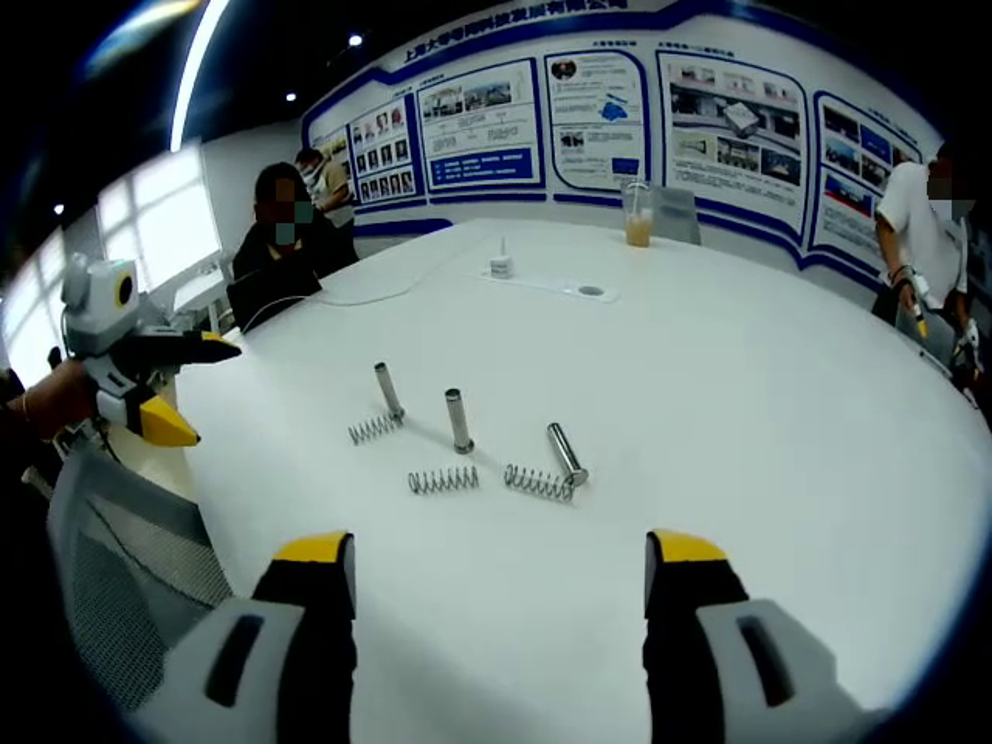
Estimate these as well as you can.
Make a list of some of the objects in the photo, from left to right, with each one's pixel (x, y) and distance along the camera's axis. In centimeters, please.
1. metal spring: [372, 428], 29.1 cm
2. metal pin: [396, 409], 29.5 cm
3. metal spring: [459, 478], 23.8 cm
4. metal pin: [464, 444], 25.9 cm
5. small white bottle: [501, 265], 55.8 cm
6. metal spring: [532, 481], 23.2 cm
7. metal pin: [577, 475], 22.1 cm
8. plastic cup: [637, 194], 67.3 cm
9. gray mesh chair: [675, 213], 137.1 cm

